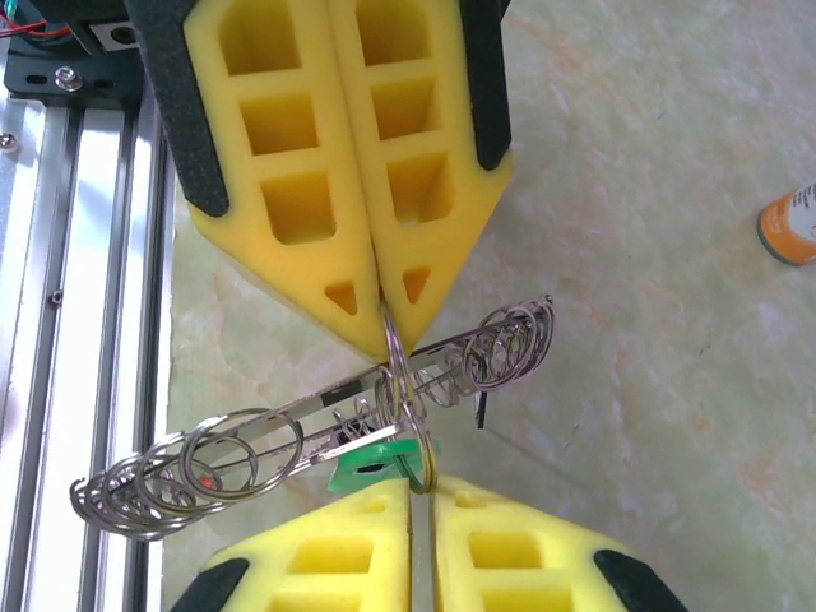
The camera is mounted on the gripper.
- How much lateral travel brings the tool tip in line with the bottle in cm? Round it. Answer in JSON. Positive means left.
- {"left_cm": -27}
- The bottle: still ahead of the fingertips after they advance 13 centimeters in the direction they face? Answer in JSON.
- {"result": true}
